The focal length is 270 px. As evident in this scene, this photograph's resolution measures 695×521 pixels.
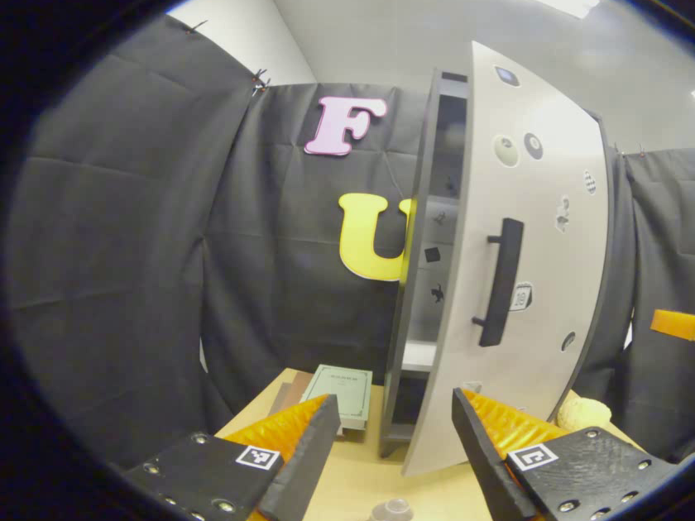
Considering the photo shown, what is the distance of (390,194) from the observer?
938 millimetres

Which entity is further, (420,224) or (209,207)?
(209,207)

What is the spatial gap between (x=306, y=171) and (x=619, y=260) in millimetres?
1359

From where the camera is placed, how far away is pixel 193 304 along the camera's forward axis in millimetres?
890

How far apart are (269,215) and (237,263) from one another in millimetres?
244

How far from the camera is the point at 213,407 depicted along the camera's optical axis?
915 millimetres

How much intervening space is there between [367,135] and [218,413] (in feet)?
5.059

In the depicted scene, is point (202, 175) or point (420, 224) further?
point (202, 175)

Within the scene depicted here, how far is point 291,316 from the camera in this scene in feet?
3.162

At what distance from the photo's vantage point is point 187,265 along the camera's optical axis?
2.889ft

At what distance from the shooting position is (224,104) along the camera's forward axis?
88.5cm

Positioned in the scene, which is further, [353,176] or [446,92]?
[353,176]

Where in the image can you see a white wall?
(246, 37)

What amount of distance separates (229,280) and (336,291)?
43.9 centimetres

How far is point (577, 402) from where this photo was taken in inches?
18.26

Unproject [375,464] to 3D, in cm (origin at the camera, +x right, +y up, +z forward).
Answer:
(3.6, -56.9, 46.3)

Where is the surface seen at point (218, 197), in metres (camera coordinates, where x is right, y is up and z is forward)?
(-0.554, 0.295, 0.989)

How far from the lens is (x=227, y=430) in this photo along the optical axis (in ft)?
1.739
